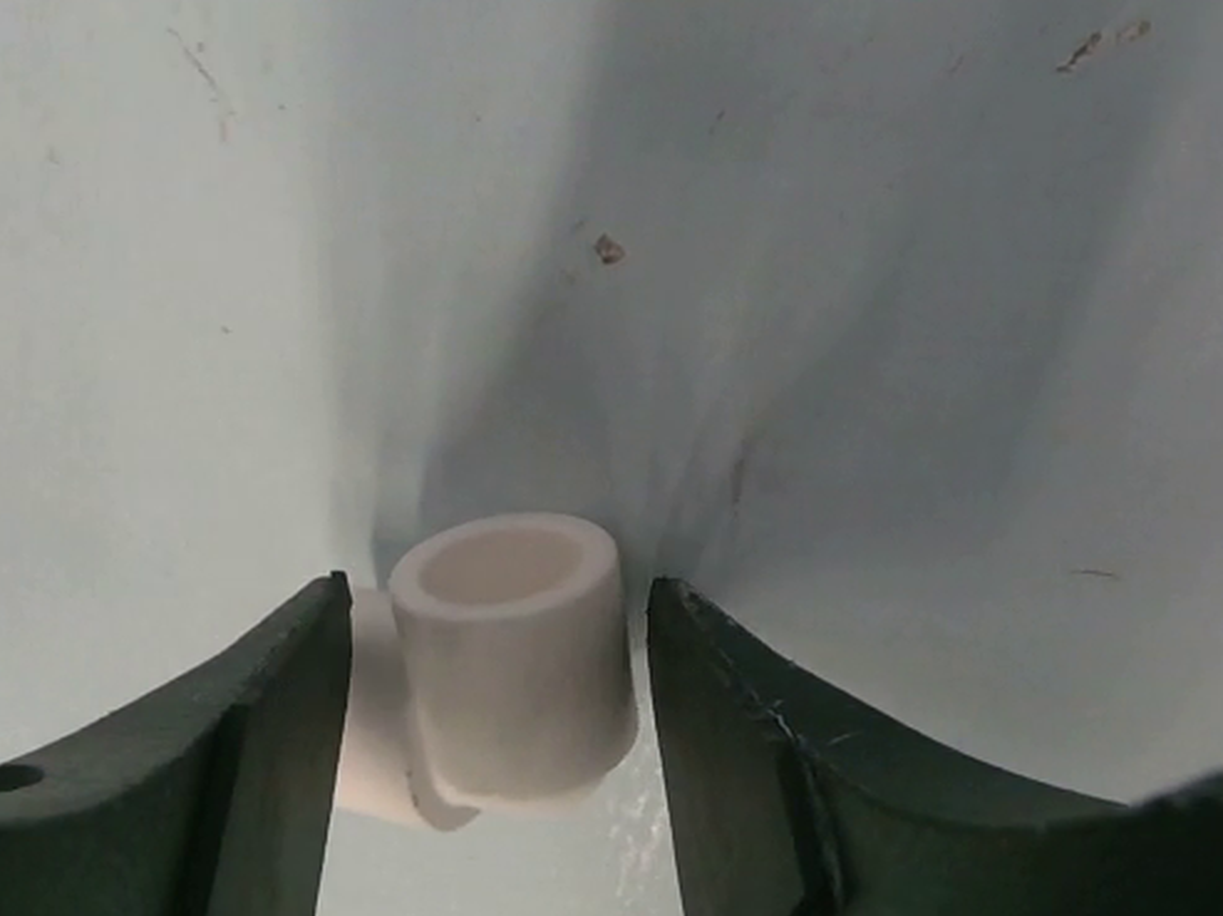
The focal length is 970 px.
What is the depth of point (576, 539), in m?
0.14
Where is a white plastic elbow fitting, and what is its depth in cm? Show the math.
Location: (492, 688)
Edge pixels: (487, 520), (487, 808)
Span in the image = 808 - 520 = 288 px
Actual span ≈ 4.2 cm
Depth = focal length * actual span / span in the image = 970 * 4.2 / 288 = 14.1 cm
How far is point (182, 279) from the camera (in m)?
0.17
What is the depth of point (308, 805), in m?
0.12
